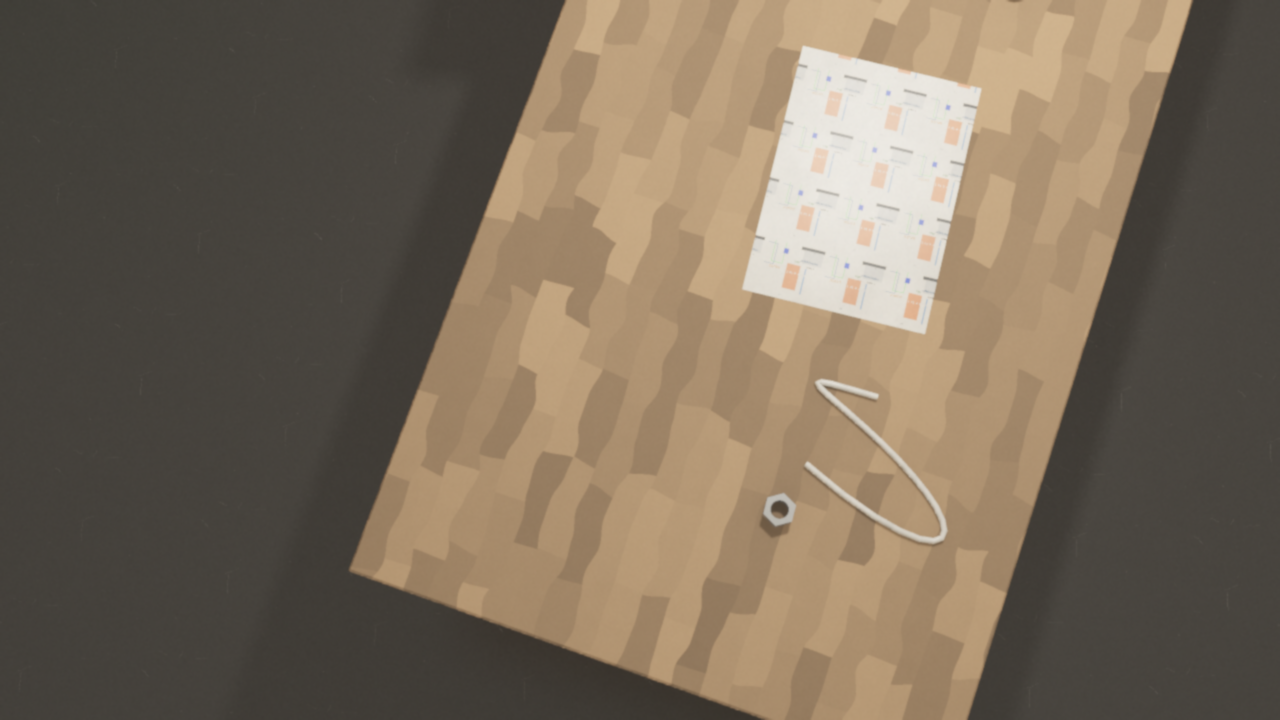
Query: Now find how far the point at (4, 557) is from the nut at (783, 500).
A. 125 centimetres B. 259 centimetres
Result: A
Query: Now find how far the point at (1025, 602) is from the point at (819, 314).
A. 296 centimetres B. 40 centimetres C. 152 centimetres D. 78 centimetres
Result: D
Query: Now find how far the point at (53, 39) is from the point at (140, 279).
A. 40 centimetres B. 19 centimetres
Result: A
Query: Now find how far the point at (874, 246) is from the point at (829, 272).
A. 12 centimetres B. 3 centimetres C. 6 centimetres
Result: C
Query: closer one? the point at (874, 246) / the point at (53, 39)
A. the point at (874, 246) B. the point at (53, 39)
Result: A
Query: Which has the larger distance to the camera, the point at (4, 557) or the nut at (783, 500)?
A. the nut at (783, 500) B. the point at (4, 557)
Result: B
